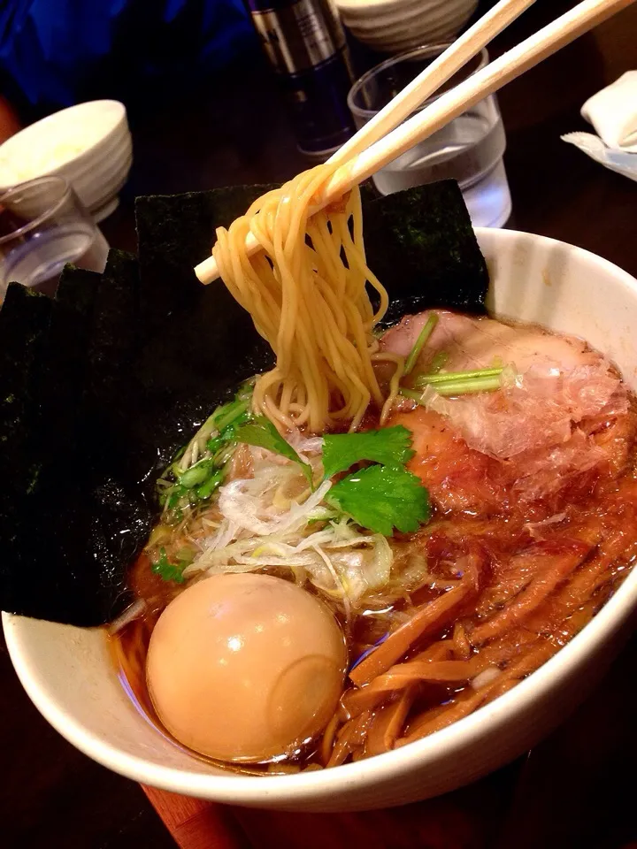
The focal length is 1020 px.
> Which is at a greater distance from the camera, the noodle lifted by chopsticks @ column 308, row 303 or the egg half in broth @ column 246, row 666?
noodle lifted by chopsticks
> Which is at a greater distance from the camera, the point at column 563, row 348 or the point at column 315, row 677?
point at column 563, row 348
> How long would a straight line from the egg half in broth @ column 246, row 666 to the parsley-like green leaf @ column 382, row 499 be? Answer in inches. Digits only.
2.5
> Camera distance of the parsley-like green leaf @ column 382, row 499? Answer in inches. Digits only.
11.7
> Give the 3D distance separating the point at column 563, row 348 and the noodle lifted by chopsticks @ column 308, row 303. Answer in inches. Digits only.
3.2
